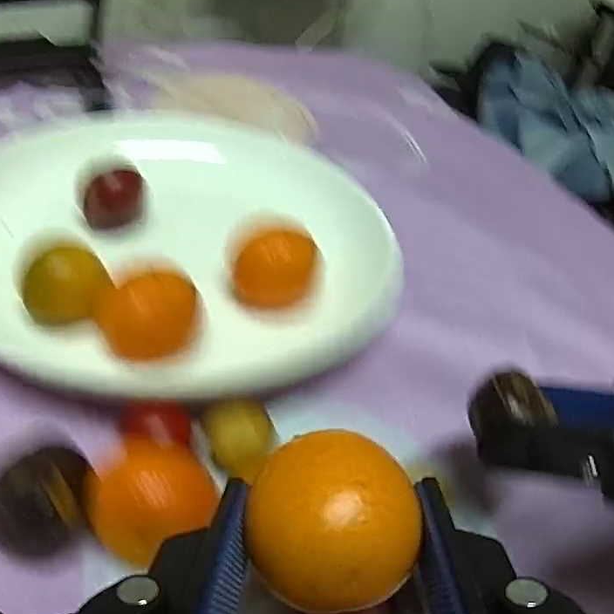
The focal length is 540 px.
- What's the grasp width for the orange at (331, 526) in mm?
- 35 mm
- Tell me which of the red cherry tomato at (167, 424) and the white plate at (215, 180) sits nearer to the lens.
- The red cherry tomato
